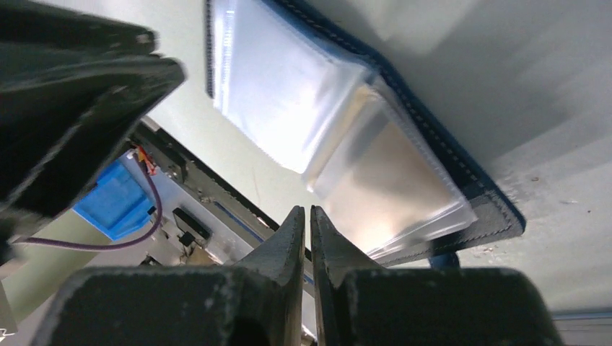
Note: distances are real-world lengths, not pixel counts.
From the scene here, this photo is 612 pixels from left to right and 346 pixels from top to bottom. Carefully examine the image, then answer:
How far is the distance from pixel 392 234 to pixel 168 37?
0.565 feet

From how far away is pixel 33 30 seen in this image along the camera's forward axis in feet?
0.34

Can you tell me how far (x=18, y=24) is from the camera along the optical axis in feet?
0.32

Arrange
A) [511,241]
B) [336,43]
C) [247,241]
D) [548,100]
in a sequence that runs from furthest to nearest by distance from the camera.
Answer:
[247,241]
[511,241]
[336,43]
[548,100]

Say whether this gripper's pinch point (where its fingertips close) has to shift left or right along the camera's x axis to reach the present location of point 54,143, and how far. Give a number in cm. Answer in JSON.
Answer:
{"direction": "left", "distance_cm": 8.3}

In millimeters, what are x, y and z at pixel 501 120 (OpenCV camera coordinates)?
(65, -18, 104)

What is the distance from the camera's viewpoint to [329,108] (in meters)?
0.13

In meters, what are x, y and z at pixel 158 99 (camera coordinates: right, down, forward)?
(-0.066, -0.033, 0.136)

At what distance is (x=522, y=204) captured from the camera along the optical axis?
0.404 feet

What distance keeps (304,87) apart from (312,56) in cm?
1.6

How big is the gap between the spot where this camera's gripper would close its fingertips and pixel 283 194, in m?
0.11

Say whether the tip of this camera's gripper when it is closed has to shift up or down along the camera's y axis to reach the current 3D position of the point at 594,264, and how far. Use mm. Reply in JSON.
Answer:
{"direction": "down", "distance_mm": 19}

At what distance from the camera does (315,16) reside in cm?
11.4

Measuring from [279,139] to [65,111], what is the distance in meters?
0.10

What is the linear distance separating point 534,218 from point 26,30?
19.7 centimetres

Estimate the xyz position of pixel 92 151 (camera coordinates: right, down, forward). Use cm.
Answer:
(-8.6, -0.9, 12.3)

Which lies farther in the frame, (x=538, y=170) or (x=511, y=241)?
(x=511, y=241)

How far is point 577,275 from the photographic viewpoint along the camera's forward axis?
133mm

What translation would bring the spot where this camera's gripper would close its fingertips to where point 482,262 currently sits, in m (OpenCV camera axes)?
(0.094, 0.030, 0.016)

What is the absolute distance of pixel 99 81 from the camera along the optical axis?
103 millimetres

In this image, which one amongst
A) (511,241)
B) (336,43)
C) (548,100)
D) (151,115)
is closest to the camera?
(548,100)

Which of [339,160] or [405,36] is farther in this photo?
[339,160]

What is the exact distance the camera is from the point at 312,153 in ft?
0.54

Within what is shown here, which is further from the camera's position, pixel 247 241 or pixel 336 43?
pixel 247 241

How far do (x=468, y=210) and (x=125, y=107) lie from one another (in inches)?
5.23

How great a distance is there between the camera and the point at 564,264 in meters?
0.13

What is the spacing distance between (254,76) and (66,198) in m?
0.09
